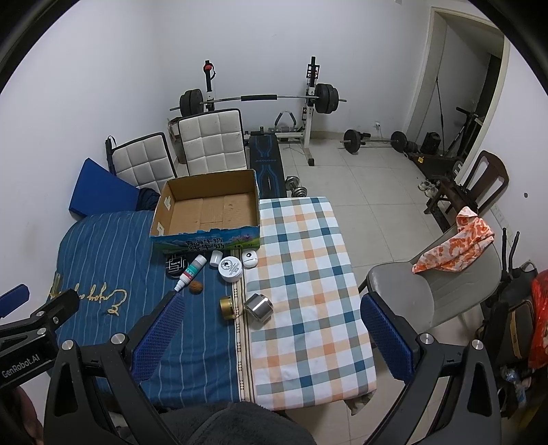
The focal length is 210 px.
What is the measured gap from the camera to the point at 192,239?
569 millimetres

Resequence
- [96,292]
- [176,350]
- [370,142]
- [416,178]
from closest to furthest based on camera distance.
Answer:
1. [176,350]
2. [96,292]
3. [416,178]
4. [370,142]

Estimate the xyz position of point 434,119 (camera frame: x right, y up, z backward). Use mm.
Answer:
(2319, 1612, -2030)

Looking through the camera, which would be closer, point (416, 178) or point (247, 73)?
point (247, 73)

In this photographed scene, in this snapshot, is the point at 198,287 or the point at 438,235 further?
the point at 438,235

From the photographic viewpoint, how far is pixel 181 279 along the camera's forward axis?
0.558 meters

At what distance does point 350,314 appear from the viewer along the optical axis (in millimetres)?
520

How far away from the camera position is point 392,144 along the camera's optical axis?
2.398 metres

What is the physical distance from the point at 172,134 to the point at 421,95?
9.967ft

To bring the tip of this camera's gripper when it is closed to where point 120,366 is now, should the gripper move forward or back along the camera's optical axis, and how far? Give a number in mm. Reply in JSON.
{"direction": "back", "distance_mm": 78}

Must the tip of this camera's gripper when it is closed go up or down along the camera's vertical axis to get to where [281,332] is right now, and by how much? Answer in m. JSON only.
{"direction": "down", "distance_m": 0.219}

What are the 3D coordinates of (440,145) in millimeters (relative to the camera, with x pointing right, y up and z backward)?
(2677, 1380, -2346)

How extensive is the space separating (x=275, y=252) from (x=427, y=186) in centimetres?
219.6

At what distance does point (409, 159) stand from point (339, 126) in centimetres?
106.2

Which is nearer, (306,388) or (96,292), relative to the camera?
(306,388)

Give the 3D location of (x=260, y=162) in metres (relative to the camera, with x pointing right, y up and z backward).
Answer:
(-0.105, 0.616, -1.792)

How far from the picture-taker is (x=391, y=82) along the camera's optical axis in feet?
5.743

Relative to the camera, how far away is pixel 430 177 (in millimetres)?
1954

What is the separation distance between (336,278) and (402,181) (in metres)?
2.020

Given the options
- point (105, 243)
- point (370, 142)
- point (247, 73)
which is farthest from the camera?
point (370, 142)

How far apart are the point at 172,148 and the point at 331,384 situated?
233.6cm

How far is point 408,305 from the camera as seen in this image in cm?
78.5

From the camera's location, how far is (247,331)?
0.497 meters

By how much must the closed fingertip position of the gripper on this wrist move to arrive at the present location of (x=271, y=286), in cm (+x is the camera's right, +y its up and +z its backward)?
(-0.5, -11.3, -44.3)

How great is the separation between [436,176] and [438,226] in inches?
31.49

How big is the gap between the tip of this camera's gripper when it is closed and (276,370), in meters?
0.429

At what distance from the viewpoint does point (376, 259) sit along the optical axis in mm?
1423
